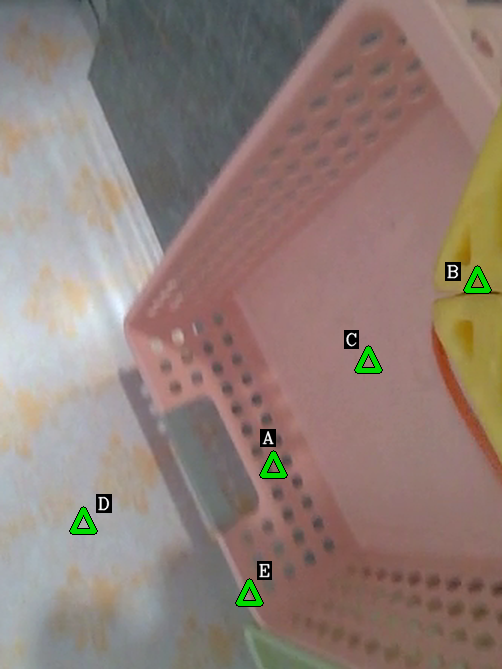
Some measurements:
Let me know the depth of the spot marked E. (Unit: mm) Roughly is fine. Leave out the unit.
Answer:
361
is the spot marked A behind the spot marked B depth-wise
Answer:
Yep
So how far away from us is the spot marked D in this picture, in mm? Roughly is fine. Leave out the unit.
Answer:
430
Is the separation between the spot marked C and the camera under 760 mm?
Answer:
Yep
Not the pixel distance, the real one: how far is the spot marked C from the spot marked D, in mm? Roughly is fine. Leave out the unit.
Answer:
246
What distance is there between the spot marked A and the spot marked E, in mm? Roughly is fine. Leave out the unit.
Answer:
76
